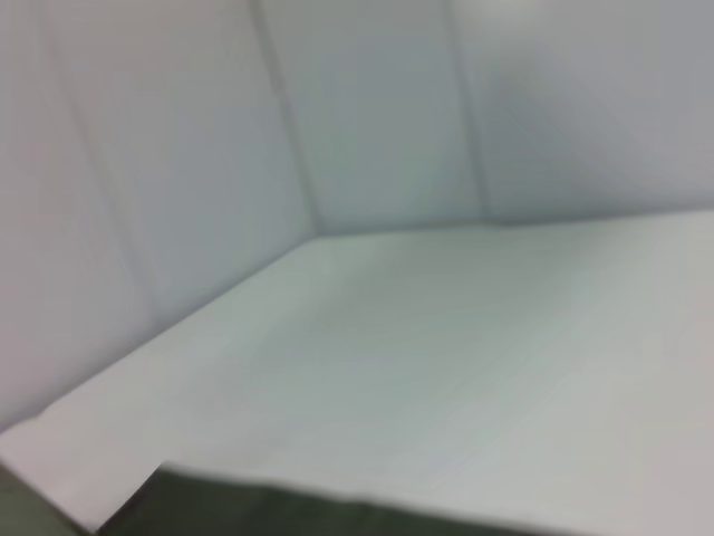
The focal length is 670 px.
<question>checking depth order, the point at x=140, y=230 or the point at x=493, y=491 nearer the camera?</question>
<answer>The point at x=493, y=491.</answer>
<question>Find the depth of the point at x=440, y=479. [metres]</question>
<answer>0.518 metres.</answer>
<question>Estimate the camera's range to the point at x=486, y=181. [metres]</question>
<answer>1.058 metres.</answer>
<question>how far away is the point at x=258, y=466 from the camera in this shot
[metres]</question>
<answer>0.613 metres.</answer>
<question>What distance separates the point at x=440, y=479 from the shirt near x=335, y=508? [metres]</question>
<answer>0.084 metres.</answer>
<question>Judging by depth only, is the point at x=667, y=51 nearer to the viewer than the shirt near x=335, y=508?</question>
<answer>No.</answer>
